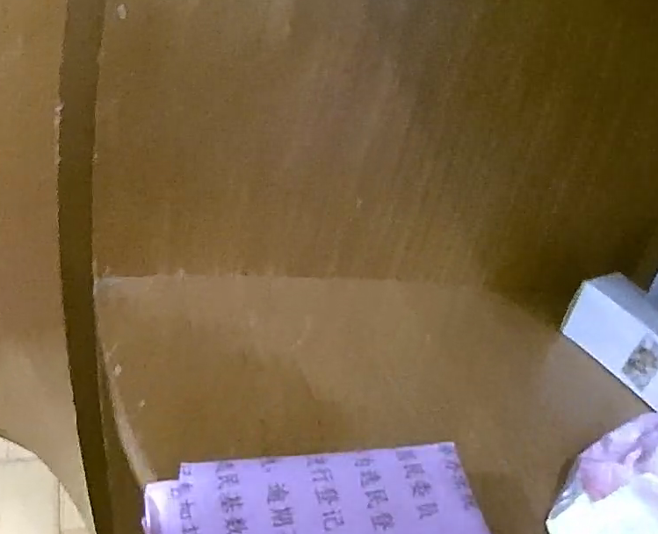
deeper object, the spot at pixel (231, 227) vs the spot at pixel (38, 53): The spot at pixel (38, 53)
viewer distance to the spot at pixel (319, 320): 26 cm
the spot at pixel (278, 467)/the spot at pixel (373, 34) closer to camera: The spot at pixel (278, 467)
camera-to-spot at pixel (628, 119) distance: 31 cm
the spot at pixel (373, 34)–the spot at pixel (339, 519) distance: 21 cm
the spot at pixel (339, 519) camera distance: 11 cm
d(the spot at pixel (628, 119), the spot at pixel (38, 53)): 39 cm
